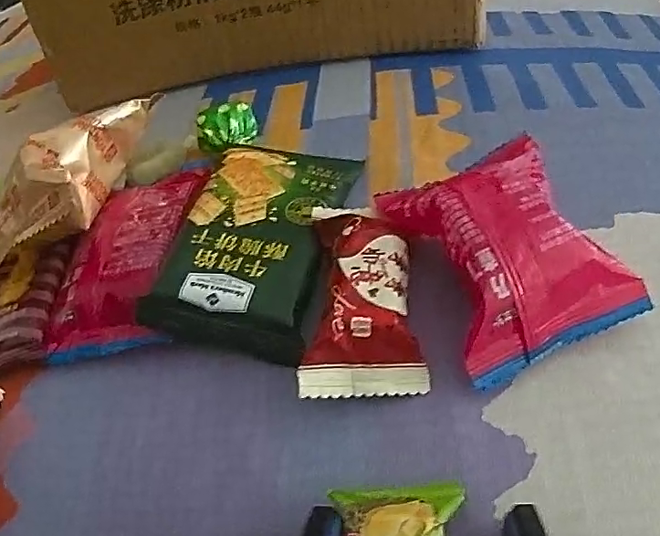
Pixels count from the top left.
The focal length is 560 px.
- Camera-wise, the dark green cracker pack at pixel [246, 244] or the red packet at pixel [363, 309], which is closer?
- The red packet
- If you stretched a string from the dark green cracker pack at pixel [246, 244] straight to the red packet at pixel [363, 309], how long would it be?
- 48 mm
- From this vantage point, how far off is point [427, 158]?
- 212 mm
- Could you tell me how far apart point [427, 158] and point [179, 208] really are?
- 94 mm
